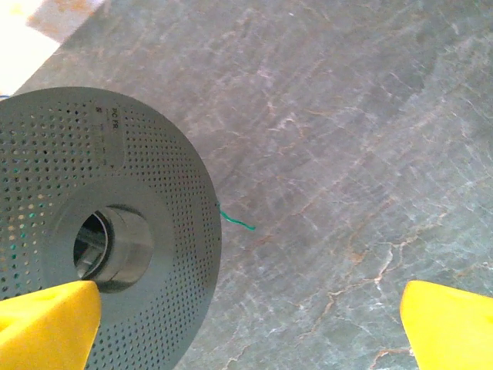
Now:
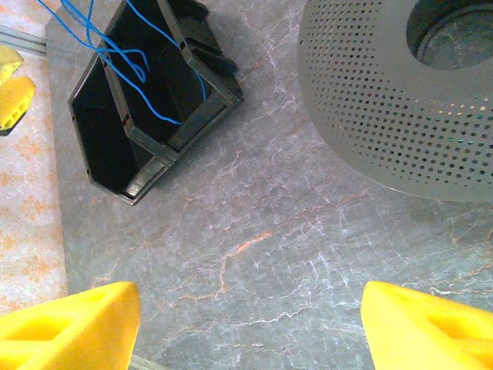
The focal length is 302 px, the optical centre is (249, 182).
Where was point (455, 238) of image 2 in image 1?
[332, 250]
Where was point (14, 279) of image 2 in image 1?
out of view
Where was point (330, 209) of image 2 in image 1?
[247, 253]
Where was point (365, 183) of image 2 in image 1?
[266, 226]
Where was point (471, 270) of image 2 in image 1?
[347, 270]
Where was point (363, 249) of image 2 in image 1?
[277, 278]
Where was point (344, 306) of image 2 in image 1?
[275, 332]
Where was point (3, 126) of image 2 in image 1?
out of view
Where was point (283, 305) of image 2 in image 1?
[228, 351]
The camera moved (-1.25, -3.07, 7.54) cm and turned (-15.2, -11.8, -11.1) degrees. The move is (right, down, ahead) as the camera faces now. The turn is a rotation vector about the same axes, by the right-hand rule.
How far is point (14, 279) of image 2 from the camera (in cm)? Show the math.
In image 1: out of view, so can't triangulate
Estimated depth ≈ 65.5 cm
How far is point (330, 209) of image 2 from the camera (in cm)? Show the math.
In image 1: (247, 253)
Lens distortion: small
With the camera's turn undone = (247, 253) rotated by (15.2, 11.8, 11.1) degrees = (303, 177)
Shift in y = 177 − 209 = -32 px
Pixels from centre = 177 − 182 = -5 px
Depth = (focal length × move down − pixels from centre × move ahead) / shift = (302 × (-3.07) − (-5) × 7.54) / (-32) = (-927.14 − (-37.7)) / (-32) = -889.44 / (-32) = 27.8 cm
